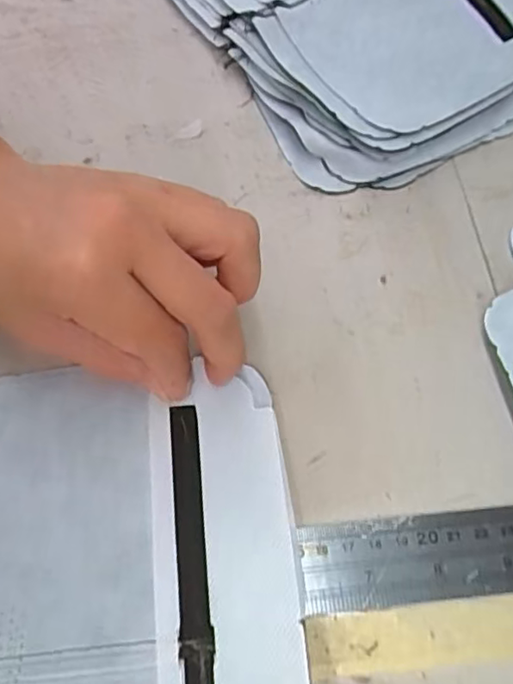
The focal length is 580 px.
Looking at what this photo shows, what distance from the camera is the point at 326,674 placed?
21.9 centimetres

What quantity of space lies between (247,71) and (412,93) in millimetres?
84

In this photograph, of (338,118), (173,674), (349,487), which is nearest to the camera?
(173,674)

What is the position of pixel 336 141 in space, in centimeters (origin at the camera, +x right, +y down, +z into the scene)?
(3.8, -9.6, 27.1)

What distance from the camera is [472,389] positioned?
0.820 feet

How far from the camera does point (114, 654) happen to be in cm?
21.6

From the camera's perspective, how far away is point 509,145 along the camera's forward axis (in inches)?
11.32

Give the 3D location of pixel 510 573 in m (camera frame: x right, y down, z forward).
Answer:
(0.092, 0.083, 0.229)

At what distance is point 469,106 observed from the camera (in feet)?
0.91

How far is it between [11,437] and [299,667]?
138 millimetres

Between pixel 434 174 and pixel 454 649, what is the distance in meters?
0.20

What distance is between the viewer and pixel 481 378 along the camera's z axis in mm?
250

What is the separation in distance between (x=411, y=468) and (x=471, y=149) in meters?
0.16

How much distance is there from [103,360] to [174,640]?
4.06 inches

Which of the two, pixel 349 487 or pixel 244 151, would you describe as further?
pixel 244 151

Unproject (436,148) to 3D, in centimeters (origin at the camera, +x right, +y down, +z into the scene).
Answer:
(8.6, -9.3, 27.7)

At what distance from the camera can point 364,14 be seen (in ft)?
0.93

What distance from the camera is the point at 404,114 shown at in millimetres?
266

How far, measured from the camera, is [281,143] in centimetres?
28.6

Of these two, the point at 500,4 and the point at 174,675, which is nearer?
the point at 174,675

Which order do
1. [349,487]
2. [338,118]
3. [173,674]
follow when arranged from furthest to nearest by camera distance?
[338,118], [349,487], [173,674]

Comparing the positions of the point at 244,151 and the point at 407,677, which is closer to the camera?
the point at 407,677

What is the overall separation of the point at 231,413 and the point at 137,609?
3.12 inches
